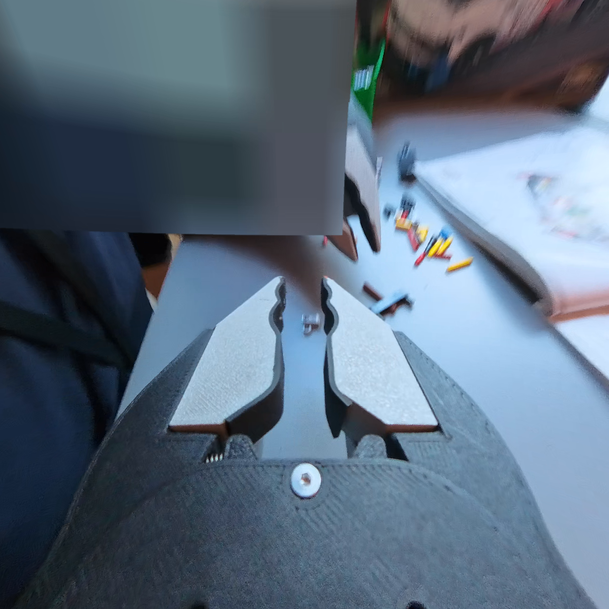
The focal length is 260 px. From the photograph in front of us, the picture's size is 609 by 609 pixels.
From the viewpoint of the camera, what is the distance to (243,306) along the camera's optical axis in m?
0.108

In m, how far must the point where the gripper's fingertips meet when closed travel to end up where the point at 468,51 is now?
0.596

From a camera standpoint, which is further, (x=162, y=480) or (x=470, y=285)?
(x=470, y=285)

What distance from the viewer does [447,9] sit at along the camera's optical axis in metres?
0.425

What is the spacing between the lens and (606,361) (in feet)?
0.520

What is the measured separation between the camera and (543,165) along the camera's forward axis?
29.5 centimetres

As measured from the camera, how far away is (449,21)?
0.433 m

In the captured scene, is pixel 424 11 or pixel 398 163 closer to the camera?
pixel 398 163

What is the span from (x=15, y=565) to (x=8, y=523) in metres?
0.025

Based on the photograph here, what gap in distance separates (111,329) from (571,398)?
1.095 ft

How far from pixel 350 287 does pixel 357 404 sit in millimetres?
180

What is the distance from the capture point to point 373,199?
0.672 ft

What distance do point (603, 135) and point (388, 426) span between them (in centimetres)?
50.8

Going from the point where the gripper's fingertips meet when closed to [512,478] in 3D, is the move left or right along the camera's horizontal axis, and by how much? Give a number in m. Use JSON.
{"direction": "right", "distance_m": 0.044}

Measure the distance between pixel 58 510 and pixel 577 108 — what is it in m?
0.748

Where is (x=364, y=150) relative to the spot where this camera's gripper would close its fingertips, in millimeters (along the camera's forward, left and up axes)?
(55, -49, 111)

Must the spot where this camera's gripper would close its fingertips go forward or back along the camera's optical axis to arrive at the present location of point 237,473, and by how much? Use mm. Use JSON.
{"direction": "back", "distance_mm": 102}

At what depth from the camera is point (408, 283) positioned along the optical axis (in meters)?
0.231

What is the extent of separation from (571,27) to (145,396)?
2.294ft

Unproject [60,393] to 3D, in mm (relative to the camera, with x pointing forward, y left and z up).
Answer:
(181, 173, -63)

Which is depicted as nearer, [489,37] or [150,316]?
[150,316]

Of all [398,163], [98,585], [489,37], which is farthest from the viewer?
[489,37]

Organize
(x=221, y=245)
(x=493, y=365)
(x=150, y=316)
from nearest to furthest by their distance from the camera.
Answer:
(x=493, y=365), (x=150, y=316), (x=221, y=245)

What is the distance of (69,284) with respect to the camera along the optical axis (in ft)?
0.617

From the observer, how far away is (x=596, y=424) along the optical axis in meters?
0.143

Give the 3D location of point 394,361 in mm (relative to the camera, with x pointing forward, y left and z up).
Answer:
(82, -29, -18)

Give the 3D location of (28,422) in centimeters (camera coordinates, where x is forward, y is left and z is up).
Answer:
(15.9, 17.2, -7.4)
